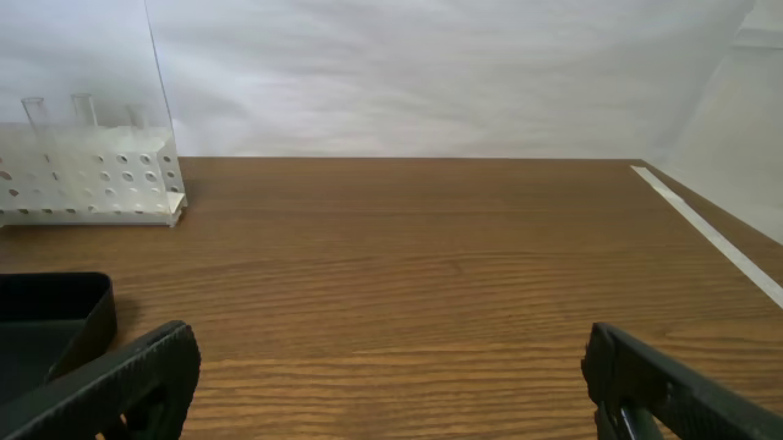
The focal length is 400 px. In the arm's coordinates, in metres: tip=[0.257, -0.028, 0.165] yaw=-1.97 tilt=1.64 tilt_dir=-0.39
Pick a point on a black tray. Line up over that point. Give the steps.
Black tray: pixel (58, 317)
Spot straight below the gripper: below the picture
Gap right in the picture ≈ -0.262 m
Gap up in the picture ≈ 0.141 m
Picture right, in the arm's axes = (cos(yaw), sin(yaw)) = (cos(-1.97), sin(-1.97)) = (-0.389, -0.921)
Picture up, in the arm's axes = (-sin(yaw), cos(yaw)) = (0.921, -0.389)
Move = gap right × picture right + gap up × picture up = -0.262 × (-0.389, -0.921) + 0.141 × (0.921, -0.389) = (0.232, 0.186) m
New position = tip + move = (0.257, -0.028) + (0.232, 0.186) = (0.489, 0.158) m
Length of the move = √(0.232² + 0.186²) = 0.297 m
Lined up already (within 0.02 m)? 0.297 ≥ 0.02, so no
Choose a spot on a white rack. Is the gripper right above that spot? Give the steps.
White rack: pixel (86, 175)
Spot straight below the gripper: below the picture
Gap right in the picture ≈ -0.321 m
Gap up in the picture ≈ 0.274 m
Picture right, in the arm's axes = (cos(yaw), sin(yaw)) = (cos(-1.97), sin(-1.97)) = (-0.389, -0.921)
Picture up, in the arm's axes = (-sin(yaw), cos(yaw)) = (0.921, -0.389)
Move = gap right × picture right + gap up × picture up = -0.321 × (-0.389, -0.921) + 0.274 × (0.921, -0.389) = (0.377, 0.189) m
New position = tip + move = (0.257, -0.028) + (0.377, 0.189) = (0.634, 0.161) m
Length of the move = √(0.377² + 0.189²) = 0.422 m
Lined up (within 0.02 m)? 0.422 ≥ 0.02, so no
